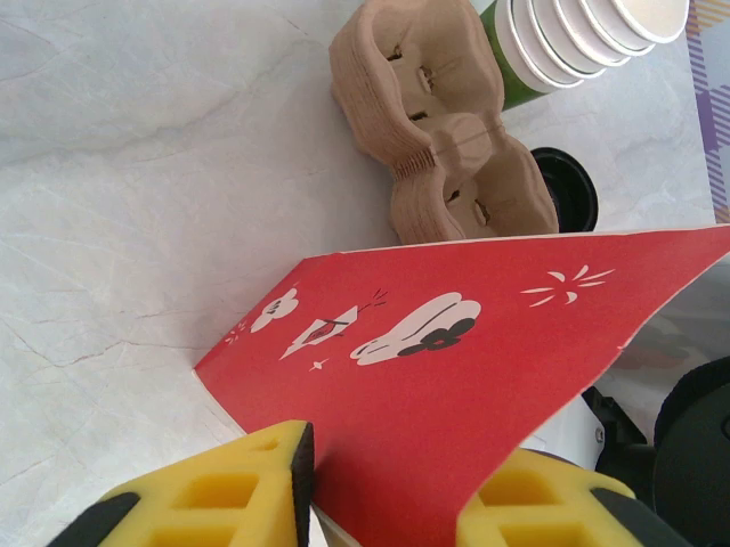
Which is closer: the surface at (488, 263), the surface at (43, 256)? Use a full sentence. Comparing the surface at (488, 263) and the surface at (43, 256), the smaller distance from the camera belongs to the surface at (488, 263).
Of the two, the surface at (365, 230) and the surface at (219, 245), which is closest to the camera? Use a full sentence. In the comparison between the surface at (365, 230) and the surface at (219, 245), the closer to the camera is the surface at (219, 245).
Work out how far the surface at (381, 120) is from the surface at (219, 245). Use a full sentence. The direct distance between the surface at (381, 120) and the surface at (219, 245) works out to 13.5 centimeters.
